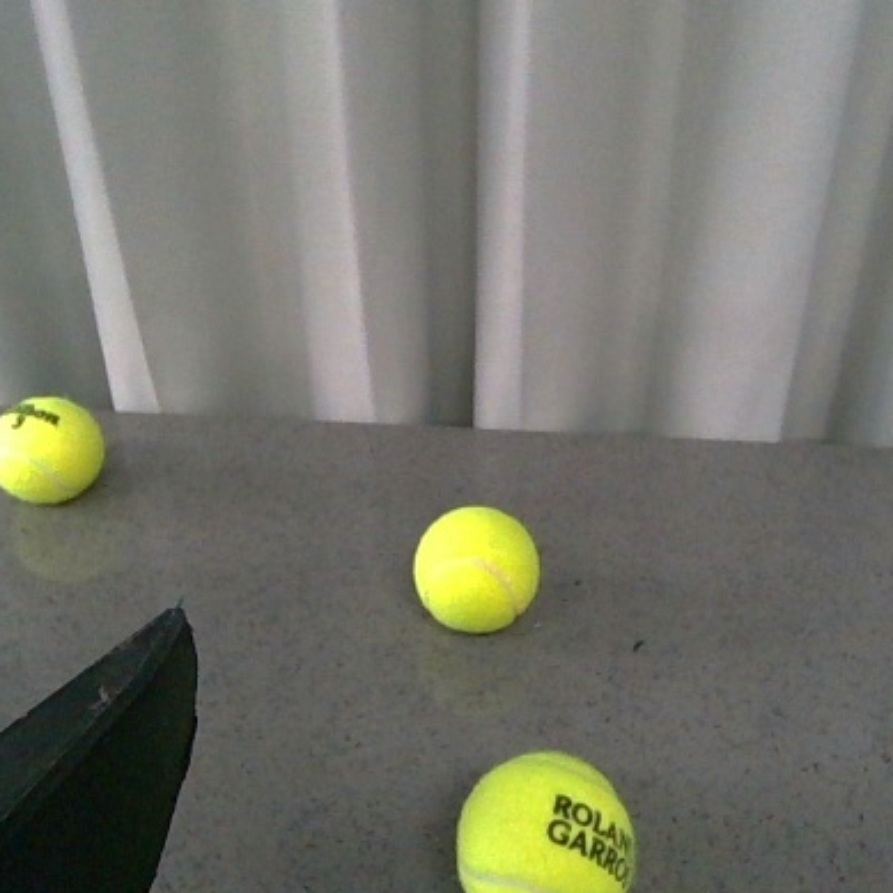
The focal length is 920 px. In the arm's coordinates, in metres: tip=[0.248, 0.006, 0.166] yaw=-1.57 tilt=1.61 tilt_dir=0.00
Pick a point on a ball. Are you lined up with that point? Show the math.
Ball: pixel (545, 836)
Spot straight below the gripper: below the picture
Offset right in the picture: about 0.009 m
Offset up in the picture: about 0.143 m
Picture right, in the arm's axes = (cos(yaw), sin(yaw)) = (cos(-1.57), sin(-1.57)) = (0.001, -1.000)
Picture up, in the arm's axes = (-sin(yaw), cos(yaw)) = (1.000, 0.001)
Move = offset right * picture right + offset up * picture up = 0.009 * (0.001, -1.000) + 0.143 * (1.000, 0.001) = (0.143, -0.009) m
Goal = tip + move = (0.248, 0.006) + (0.143, -0.009) = (0.391, -0.003) m
Length of the move = sqrt(0.143^2 + (-0.009)^2) = 0.143 m
Lined up (within 0.02 m)? 0.143 >= 0.02, so no
